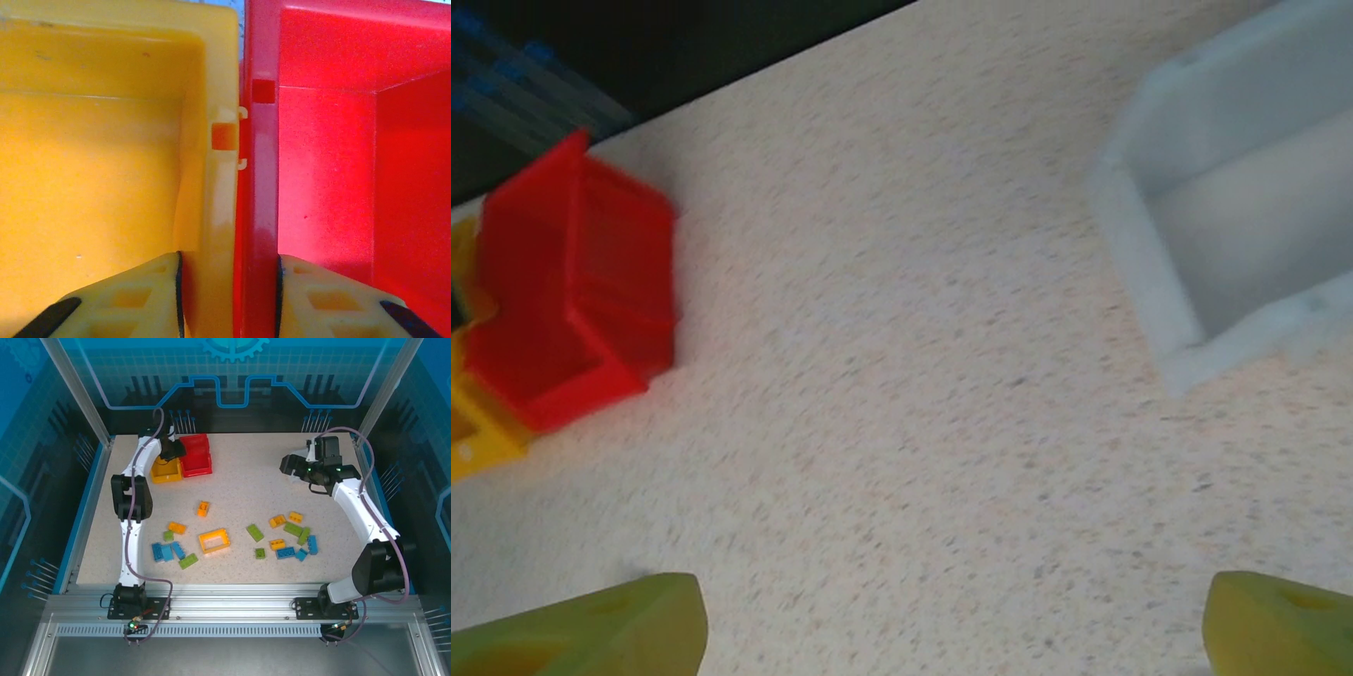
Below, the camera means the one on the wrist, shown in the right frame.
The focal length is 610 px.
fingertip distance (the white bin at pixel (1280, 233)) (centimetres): 26.7
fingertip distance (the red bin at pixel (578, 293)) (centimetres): 36.8
